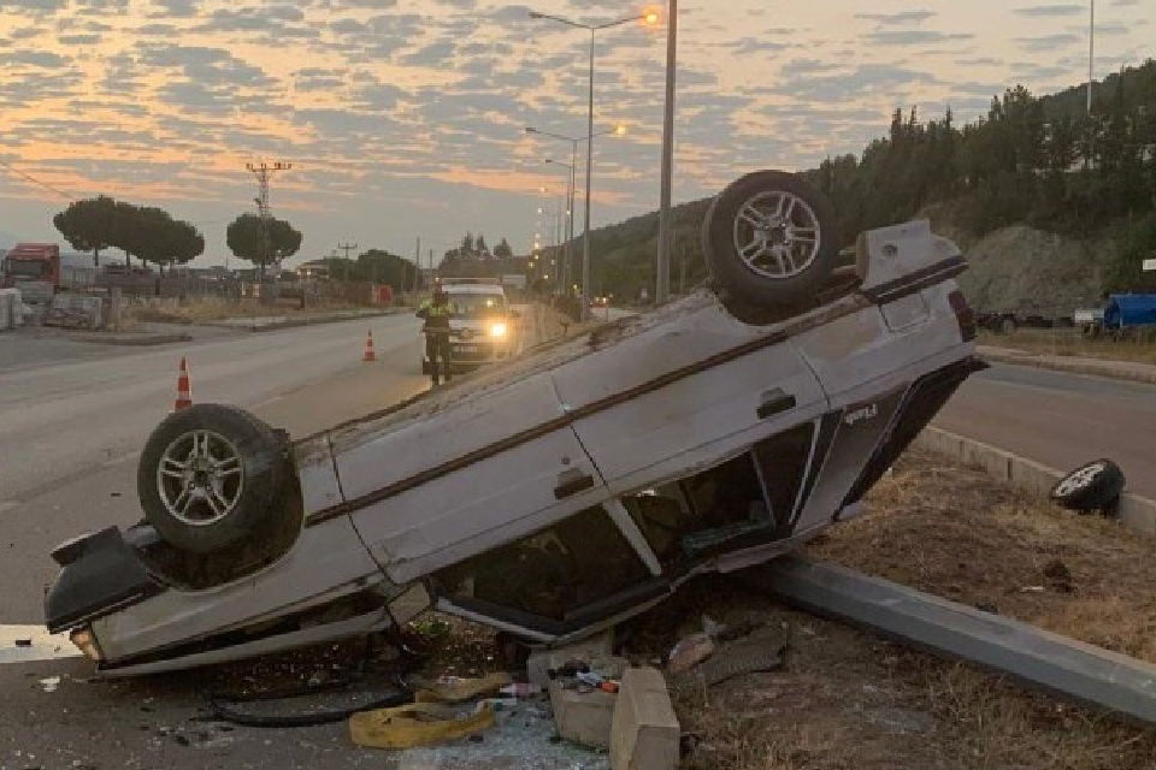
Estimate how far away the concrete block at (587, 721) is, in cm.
481.6
